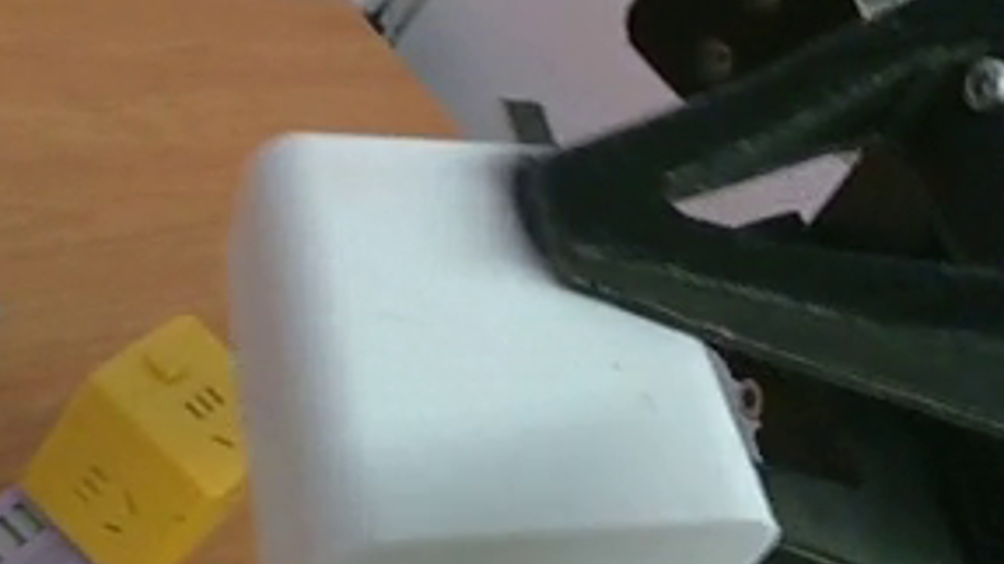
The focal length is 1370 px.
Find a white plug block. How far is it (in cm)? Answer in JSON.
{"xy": [502, 460], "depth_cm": 13.1}
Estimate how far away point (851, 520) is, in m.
0.179
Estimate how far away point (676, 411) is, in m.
0.141
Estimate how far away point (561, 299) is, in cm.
14.5
